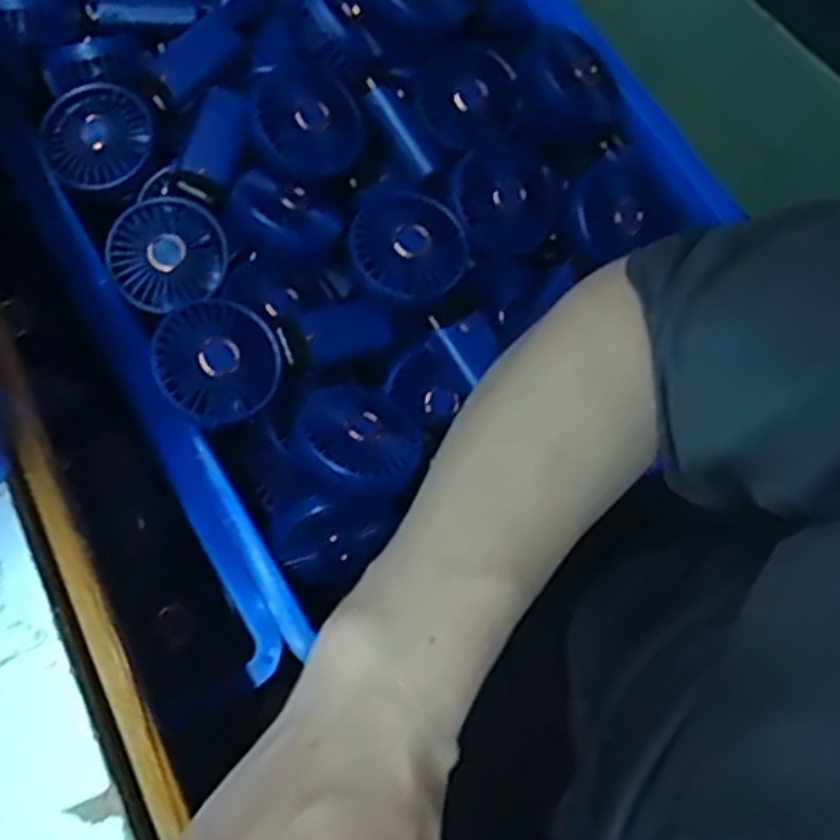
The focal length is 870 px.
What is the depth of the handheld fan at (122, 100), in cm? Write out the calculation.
Edge pixels: (216, 12), (68, 185)
Physical size: about 18.0 cm
Size in pixels = sqrt((216 - 68)^2 + (185 - 12)^2) = 228 px
Depth = focal length * physical size / size in pixels = 870 * 18.0 / 228 = 68.7 cm
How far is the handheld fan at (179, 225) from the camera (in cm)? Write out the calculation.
Edge pixels: (245, 112), (118, 287)
Physical size: about 16.3 cm
Size in pixels = sqrt((245 - 118)^2 + (287 - 112)^2) = 216 px
Depth = focal length * physical size / size in pixels = 870 * 16.3 / 216 = 65.7 cm
